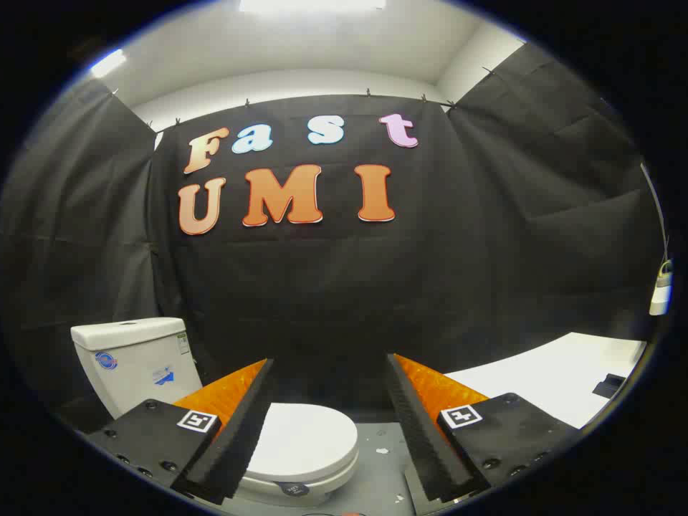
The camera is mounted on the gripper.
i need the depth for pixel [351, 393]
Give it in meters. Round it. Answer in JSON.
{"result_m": 1.01}
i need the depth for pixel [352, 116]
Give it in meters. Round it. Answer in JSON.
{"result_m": 1.18}
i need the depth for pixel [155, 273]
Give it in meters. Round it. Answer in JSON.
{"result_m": 1.06}
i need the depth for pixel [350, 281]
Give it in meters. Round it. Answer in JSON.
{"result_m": 1.07}
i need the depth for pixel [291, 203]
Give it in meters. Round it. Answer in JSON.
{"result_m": 1.11}
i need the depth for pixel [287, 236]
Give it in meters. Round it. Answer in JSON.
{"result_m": 1.09}
